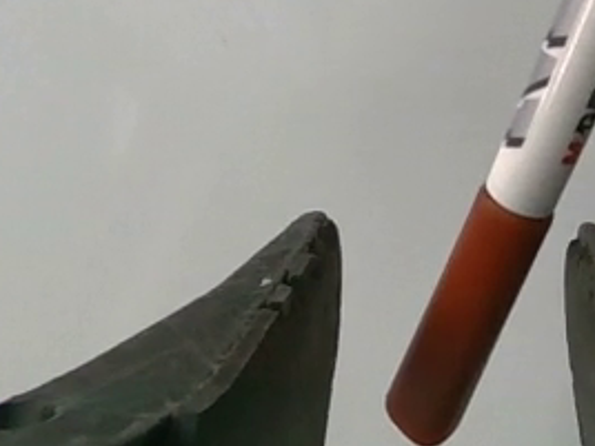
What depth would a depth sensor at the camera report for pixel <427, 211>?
0.270 m, roughly.

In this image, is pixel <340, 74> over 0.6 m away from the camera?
No

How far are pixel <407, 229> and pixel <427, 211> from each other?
Close to 0.008 m.

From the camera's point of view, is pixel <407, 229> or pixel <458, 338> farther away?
The farther one is pixel <407, 229>.

